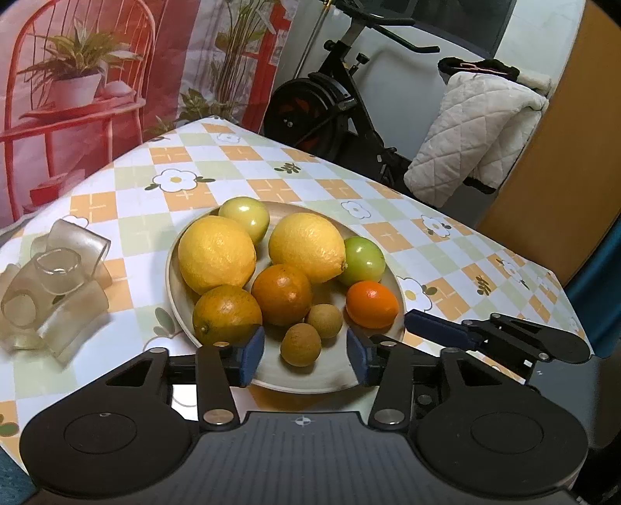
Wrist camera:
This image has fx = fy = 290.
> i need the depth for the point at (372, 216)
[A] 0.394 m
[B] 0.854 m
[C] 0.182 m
[A]
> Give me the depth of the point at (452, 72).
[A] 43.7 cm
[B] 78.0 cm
[B]
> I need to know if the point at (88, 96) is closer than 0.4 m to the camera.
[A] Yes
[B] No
[B]
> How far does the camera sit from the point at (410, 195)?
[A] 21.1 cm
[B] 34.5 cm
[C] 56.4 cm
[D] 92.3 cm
[D]
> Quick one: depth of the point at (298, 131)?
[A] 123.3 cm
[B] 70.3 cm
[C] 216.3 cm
[A]
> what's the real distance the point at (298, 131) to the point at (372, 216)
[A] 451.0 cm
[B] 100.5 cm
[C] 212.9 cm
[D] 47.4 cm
[B]
